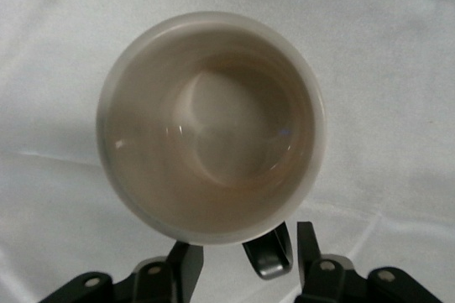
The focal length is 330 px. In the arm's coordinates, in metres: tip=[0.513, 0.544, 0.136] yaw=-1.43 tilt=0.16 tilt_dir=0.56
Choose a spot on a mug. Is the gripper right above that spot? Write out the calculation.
Mug: at (210, 126)
Where the gripper would land: (263, 198)
Error right in the image ≈ -0.028 m
Error up in the image ≈ 0.057 m
Image right, in the arm's axes = (cos(yaw), sin(yaw)) = (cos(-1.43), sin(-1.43)) = (0.140, -0.990)
Image up, in the arm's axes = (-sin(yaw), cos(yaw)) = (0.990, 0.140)
Move = error right × image right + error up × image up = -0.028 × (0.140, -0.990) + 0.057 × (0.990, 0.140) = (0.053, 0.036) m
Goal = tip + move = (0.513, 0.544) + (0.053, 0.036) = (0.566, 0.580) m
Length of the move = √(0.053² + 0.036²) = 0.064 m
Lined up (within 0.02 m)? 0.064 ≥ 0.02, so no
